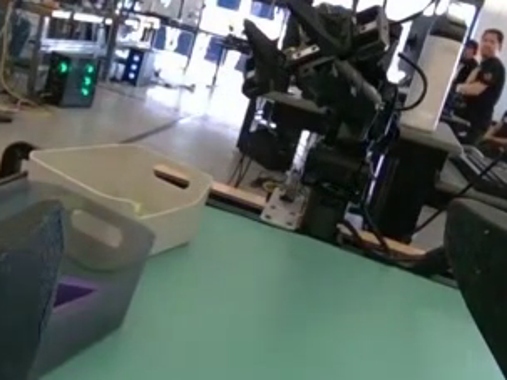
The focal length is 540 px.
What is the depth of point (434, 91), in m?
1.199
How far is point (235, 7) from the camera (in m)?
4.951
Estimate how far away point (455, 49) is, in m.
1.165
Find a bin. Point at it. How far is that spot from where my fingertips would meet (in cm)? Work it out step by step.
Where the fingertips would meet: at (253, 234), depth ≈ 11.0 cm
Bin: at (107, 173), depth ≈ 68.9 cm
Forward = object depth - fingertip depth = 68.9 - 11.0 = 57.9 cm
Right of the fingertips ≈ -13.1 cm
Down from the fingertips ≈ 2.4 cm
Distance = √(forward² + right² + down²) = √(57.9² + (-13.1)² + 2.4²) = 59.4 cm
